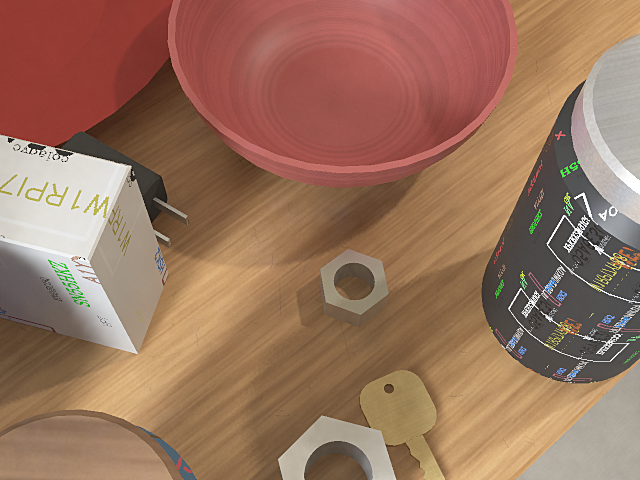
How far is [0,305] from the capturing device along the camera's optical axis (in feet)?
1.035

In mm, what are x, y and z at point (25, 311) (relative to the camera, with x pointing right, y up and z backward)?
(-114, -28, -314)

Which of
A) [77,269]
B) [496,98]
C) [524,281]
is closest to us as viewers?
[77,269]

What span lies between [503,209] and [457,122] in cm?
4.4

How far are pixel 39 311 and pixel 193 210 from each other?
0.081 meters

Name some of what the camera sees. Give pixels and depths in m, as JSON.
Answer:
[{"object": "bowl", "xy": [343, 80], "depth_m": 0.387}]

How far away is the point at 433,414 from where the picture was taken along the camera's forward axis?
315 mm

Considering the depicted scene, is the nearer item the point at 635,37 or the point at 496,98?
the point at 635,37

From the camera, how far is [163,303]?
337 mm

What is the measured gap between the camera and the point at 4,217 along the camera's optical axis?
0.840 feet

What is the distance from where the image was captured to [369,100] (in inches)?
15.03

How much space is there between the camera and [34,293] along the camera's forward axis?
0.291 meters

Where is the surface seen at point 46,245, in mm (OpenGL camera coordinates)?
(-85, -2, -252)

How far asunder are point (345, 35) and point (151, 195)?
13.1 cm

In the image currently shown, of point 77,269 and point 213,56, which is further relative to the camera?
point 213,56

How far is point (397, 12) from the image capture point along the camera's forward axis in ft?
1.291

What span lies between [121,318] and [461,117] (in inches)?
6.62

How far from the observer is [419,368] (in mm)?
326
